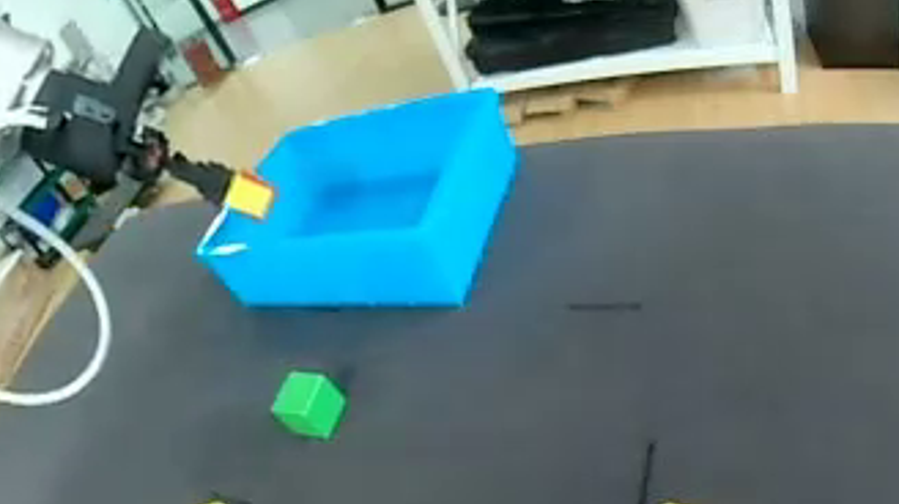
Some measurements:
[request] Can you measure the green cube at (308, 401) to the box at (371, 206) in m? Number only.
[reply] 0.225
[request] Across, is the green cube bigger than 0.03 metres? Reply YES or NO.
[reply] YES
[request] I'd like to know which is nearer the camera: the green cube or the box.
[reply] green cube
